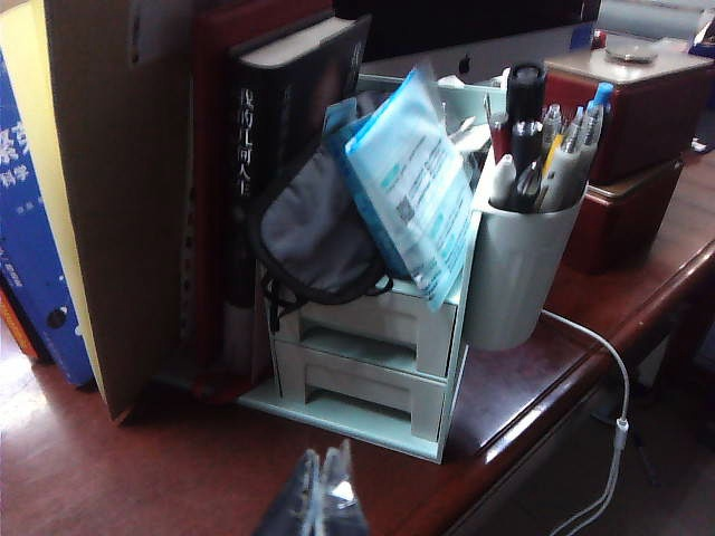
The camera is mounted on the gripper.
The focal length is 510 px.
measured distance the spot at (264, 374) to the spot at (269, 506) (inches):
3.9
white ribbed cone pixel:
No white ribbed cone in this image
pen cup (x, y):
(521, 275)
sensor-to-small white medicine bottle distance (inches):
Not in frame
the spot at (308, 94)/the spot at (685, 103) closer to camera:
spot at (308, 94)
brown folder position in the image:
(129, 200)
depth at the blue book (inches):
13.5
